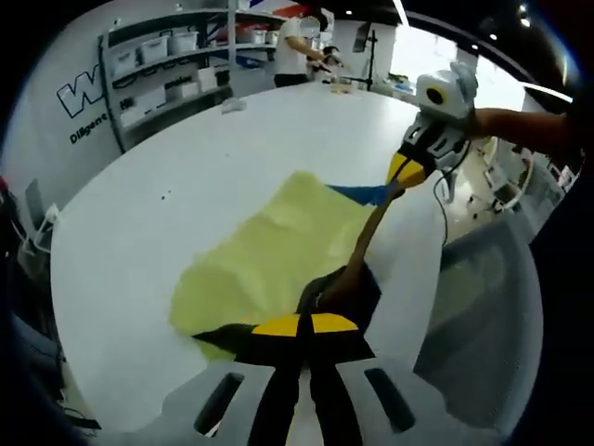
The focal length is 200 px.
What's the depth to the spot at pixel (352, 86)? 1.403 metres
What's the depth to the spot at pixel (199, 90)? 1.707 metres
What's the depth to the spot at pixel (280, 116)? 0.753 metres
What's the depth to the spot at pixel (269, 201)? 0.382 metres
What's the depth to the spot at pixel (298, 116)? 0.754 metres
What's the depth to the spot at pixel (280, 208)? 0.363 metres
